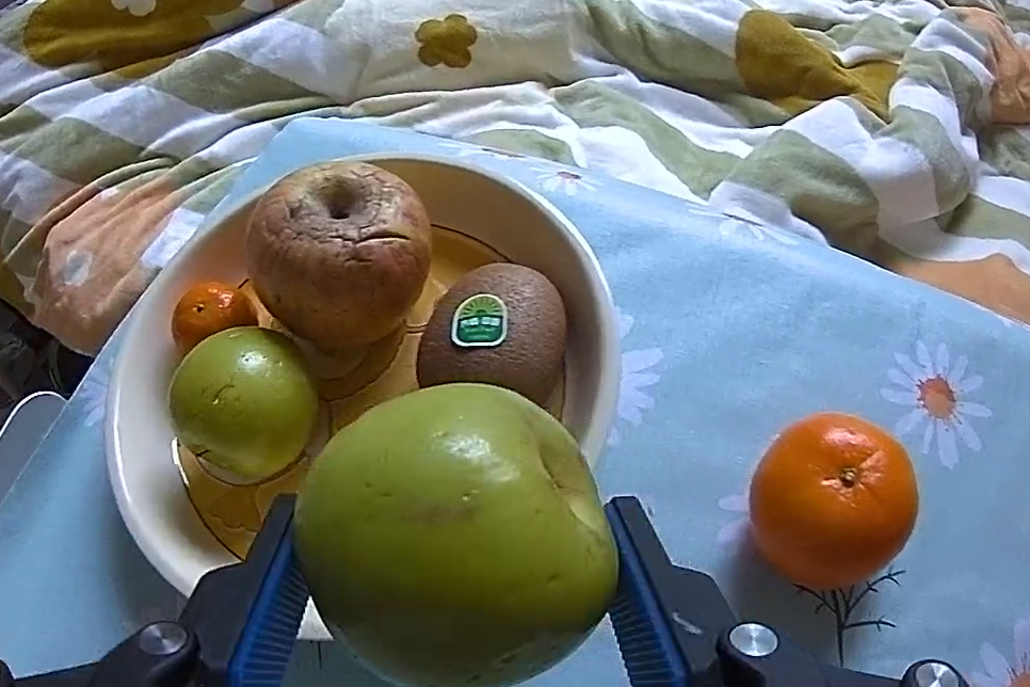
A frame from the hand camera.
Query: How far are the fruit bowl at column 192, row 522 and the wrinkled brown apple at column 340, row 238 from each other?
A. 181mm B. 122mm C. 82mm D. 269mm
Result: B.
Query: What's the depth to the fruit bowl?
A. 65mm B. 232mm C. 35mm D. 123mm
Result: B.
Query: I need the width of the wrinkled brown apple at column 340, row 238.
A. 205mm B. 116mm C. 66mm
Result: C.
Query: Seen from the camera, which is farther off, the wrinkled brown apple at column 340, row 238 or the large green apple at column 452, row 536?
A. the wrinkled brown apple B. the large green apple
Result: A.
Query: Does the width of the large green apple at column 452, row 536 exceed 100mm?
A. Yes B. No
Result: B.
